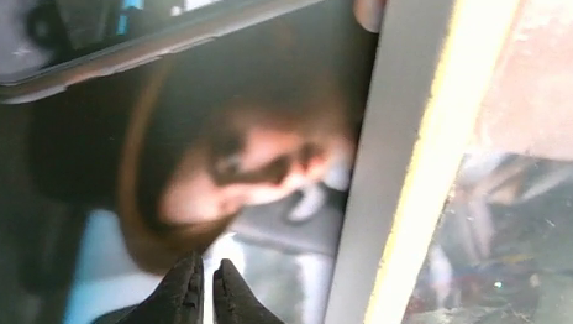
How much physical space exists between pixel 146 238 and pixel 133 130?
0.113ft

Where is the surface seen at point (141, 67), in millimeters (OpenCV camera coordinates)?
(-30, -20, 110)

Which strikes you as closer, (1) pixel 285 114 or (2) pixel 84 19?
(2) pixel 84 19

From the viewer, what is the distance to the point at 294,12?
0.118m

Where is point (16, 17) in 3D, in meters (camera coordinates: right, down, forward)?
(-0.049, -0.026, 0.093)

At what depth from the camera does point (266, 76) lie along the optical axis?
0.125 metres

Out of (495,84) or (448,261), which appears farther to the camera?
(448,261)

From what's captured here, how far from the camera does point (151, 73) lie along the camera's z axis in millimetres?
111

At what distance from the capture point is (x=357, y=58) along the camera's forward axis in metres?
0.133

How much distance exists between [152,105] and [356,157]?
0.206 feet

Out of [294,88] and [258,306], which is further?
[294,88]

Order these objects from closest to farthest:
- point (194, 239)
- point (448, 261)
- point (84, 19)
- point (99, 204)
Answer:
point (84, 19) < point (99, 204) < point (194, 239) < point (448, 261)

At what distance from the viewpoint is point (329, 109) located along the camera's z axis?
0.456 feet

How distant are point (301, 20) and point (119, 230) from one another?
0.068 metres

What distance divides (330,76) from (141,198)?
55 millimetres

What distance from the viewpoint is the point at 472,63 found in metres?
0.131

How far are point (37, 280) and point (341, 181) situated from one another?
0.290 feet

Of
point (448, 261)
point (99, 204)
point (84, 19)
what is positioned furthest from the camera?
point (448, 261)

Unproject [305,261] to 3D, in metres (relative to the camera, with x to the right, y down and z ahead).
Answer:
(0.006, 0.032, 0.175)

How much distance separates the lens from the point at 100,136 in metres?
0.115

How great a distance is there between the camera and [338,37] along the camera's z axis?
0.127 metres

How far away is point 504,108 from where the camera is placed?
16.6cm
